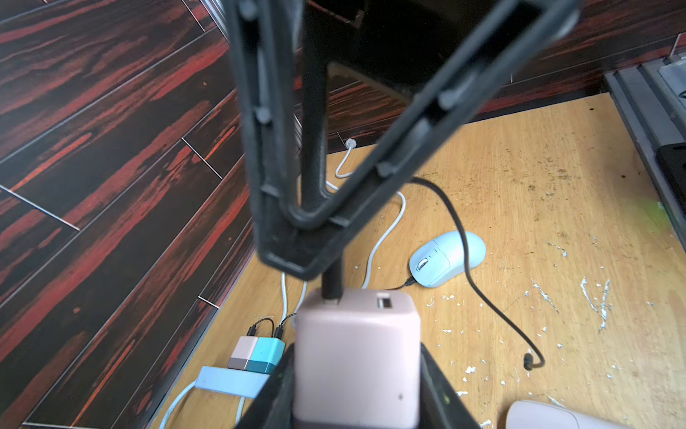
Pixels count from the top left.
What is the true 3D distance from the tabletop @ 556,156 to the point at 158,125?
Close to 70.1 cm.
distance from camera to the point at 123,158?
Roughly 41.3 cm from the viewpoint.
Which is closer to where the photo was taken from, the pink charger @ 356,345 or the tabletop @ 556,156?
The pink charger, I think.
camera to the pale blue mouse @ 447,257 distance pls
Maybe 32.5 cm.
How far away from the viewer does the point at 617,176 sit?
I'd say 32.4 cm.
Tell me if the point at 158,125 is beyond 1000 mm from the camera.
No.
